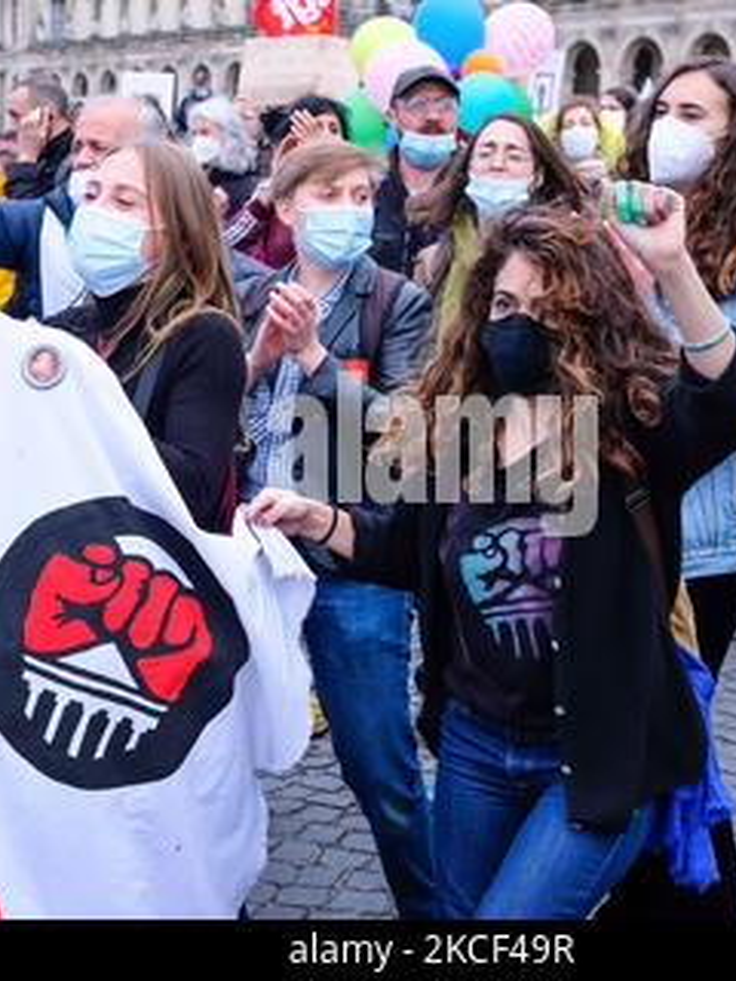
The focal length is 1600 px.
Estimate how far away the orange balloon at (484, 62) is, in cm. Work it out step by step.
Endpoints: (459, 70), (504, 67)
True span ≈ 28.1 cm
Apparent span = √((504 − 459)² + (70 − 67)²) = 45 px
Distance from the camera = focal length × true span ÷ apparent span = 1600 × 28.1 ÷ 45 = 999.1 cm
